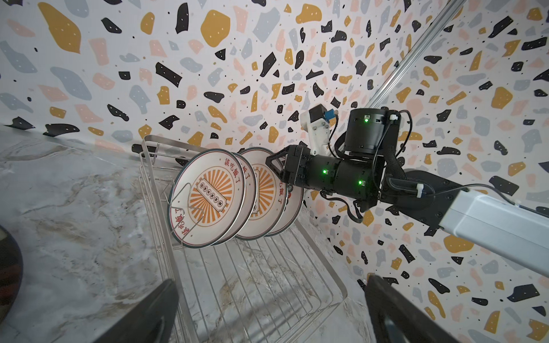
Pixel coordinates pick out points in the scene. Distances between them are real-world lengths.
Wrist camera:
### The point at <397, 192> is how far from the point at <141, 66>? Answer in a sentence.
They're about 0.498 meters apart.

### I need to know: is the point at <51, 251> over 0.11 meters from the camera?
Yes.

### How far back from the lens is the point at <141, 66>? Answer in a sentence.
It's about 0.383 meters away.

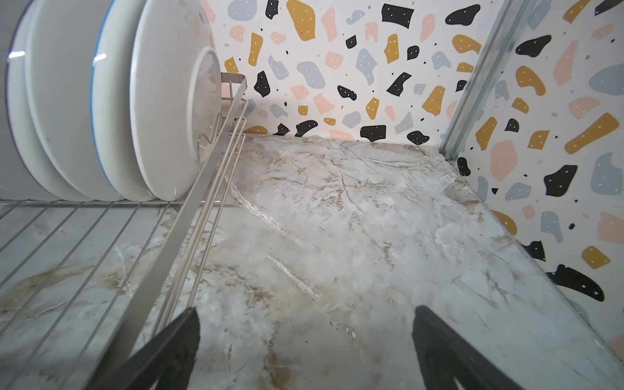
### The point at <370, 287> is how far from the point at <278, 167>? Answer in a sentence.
They're about 0.224 meters apart.

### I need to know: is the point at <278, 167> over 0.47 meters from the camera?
No.

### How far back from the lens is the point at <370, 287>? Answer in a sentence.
It's about 0.213 meters away.

